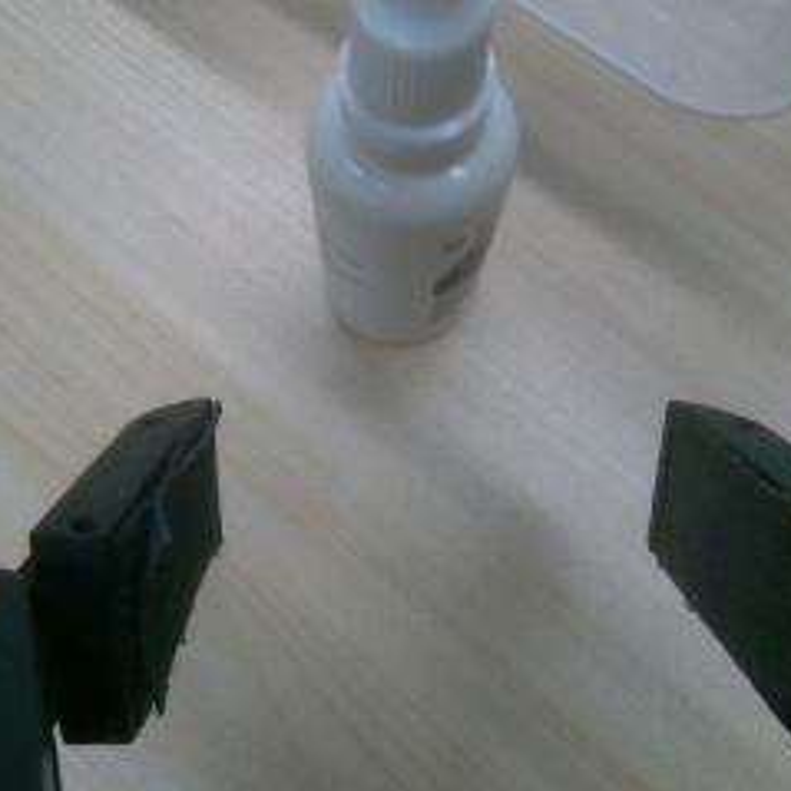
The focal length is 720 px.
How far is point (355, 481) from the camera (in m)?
0.138
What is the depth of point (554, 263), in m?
0.150
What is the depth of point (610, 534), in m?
0.136
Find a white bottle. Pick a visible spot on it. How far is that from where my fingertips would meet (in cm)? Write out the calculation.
Where the fingertips would meet: pixel (426, 438), depth ≈ 11.2 cm
White bottle: pixel (412, 127), depth ≈ 8.7 cm
Ahead = object depth − fingertip depth = 8.7 − 11.2 = -2.5 cm
Right of the fingertips ≈ -0.4 cm
Down from the fingertips ≈ -3.9 cm
Straight-line distance = √(ahead² + right² + down²) = √((-2.5)² + (-0.4)² + (-3.9)²) = 4.6 cm
